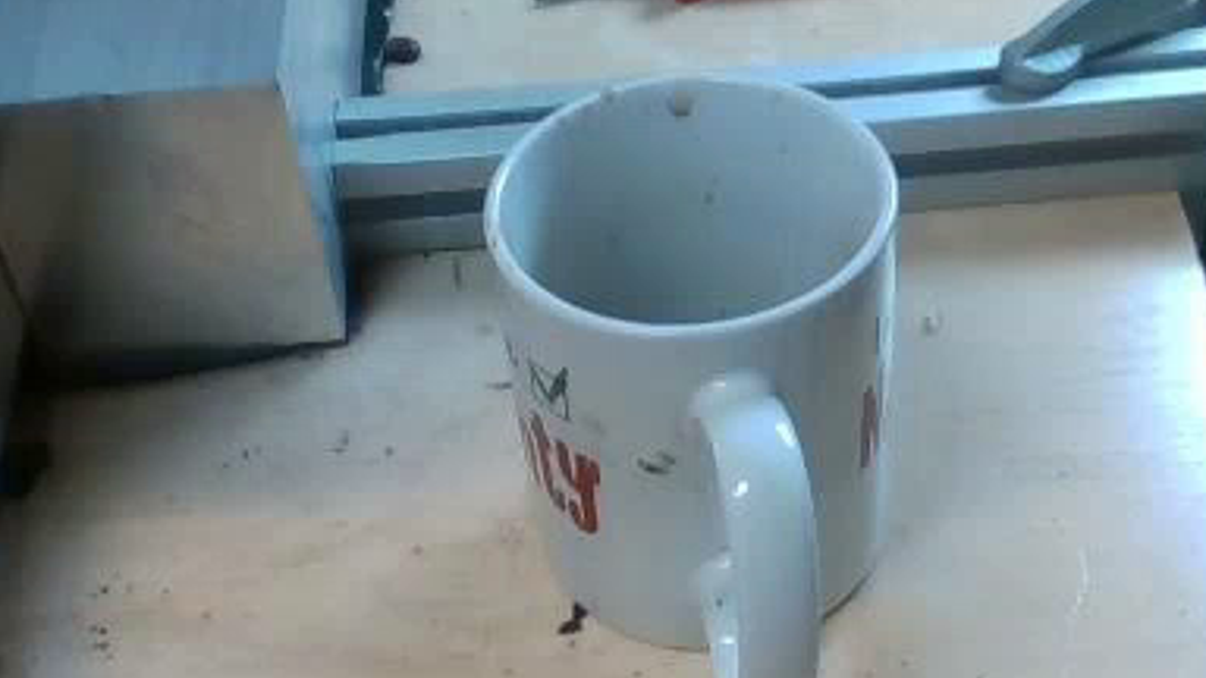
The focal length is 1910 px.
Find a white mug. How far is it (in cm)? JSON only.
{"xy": [692, 233], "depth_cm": 43.7}
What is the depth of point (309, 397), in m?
0.500
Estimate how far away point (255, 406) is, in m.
0.499
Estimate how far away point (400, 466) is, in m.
0.481
